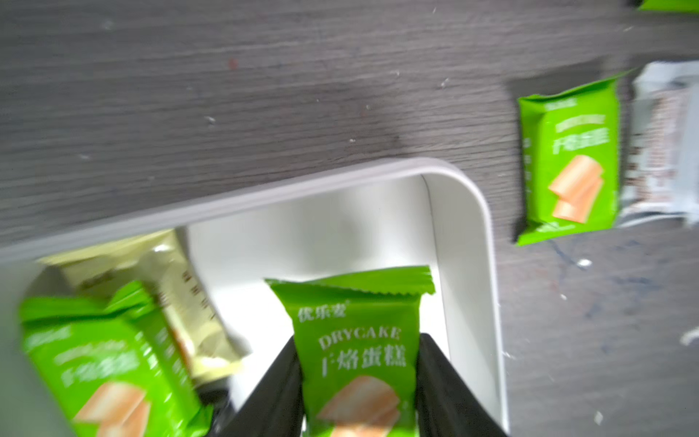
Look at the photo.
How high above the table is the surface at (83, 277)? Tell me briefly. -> Measured up from the table, the surface at (83, 277) is at 1.8 cm.
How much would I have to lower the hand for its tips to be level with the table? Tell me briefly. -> The fingertips are 4.3 cm off the table.
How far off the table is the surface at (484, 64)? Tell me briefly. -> Measured up from the table, the surface at (484, 64) is at 0.0 cm.
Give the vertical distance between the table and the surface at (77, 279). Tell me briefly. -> Relative to the table, the height of the surface at (77, 279) is 1.9 cm.
